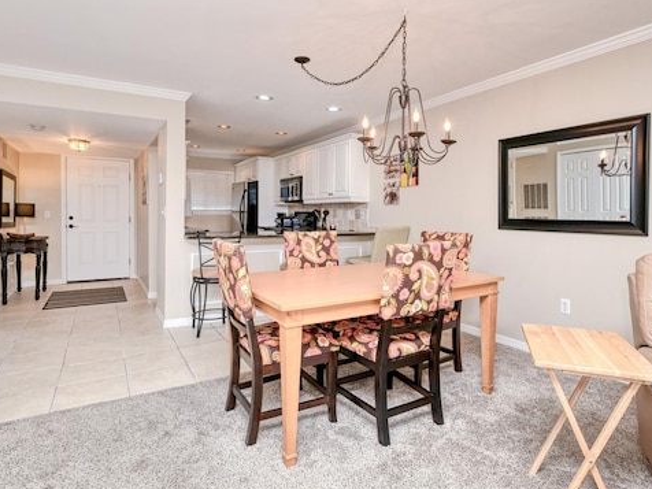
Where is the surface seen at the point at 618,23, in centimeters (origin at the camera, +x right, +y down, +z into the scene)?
(186, -141, 255)

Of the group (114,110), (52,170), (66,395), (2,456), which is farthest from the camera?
(52,170)

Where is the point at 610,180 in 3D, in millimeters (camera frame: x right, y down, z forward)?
(2004, -456, 2839)

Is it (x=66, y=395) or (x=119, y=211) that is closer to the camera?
(x=66, y=395)

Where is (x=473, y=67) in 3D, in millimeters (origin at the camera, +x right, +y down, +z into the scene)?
(1209, -1456, 3285)

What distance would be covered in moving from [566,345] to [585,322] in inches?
70.6

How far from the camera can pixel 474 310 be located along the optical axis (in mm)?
3953

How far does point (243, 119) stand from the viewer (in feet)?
16.3

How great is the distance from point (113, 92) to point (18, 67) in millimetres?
696

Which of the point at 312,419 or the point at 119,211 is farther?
the point at 119,211

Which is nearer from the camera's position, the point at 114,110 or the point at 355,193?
the point at 114,110

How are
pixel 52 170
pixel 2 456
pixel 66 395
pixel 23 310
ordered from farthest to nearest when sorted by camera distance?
pixel 52 170
pixel 23 310
pixel 66 395
pixel 2 456

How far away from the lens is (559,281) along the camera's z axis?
318cm

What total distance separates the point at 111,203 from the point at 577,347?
6987mm

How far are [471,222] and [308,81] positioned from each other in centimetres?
202

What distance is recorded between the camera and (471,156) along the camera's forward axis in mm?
3808

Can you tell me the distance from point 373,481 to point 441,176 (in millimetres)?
3114

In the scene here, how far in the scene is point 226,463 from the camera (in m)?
1.84

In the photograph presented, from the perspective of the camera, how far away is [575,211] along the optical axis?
3.04 m

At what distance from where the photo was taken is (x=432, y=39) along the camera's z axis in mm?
2727

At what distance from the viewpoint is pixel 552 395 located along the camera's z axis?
8.31 ft

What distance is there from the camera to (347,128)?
5386mm

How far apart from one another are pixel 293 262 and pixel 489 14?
6.73 ft
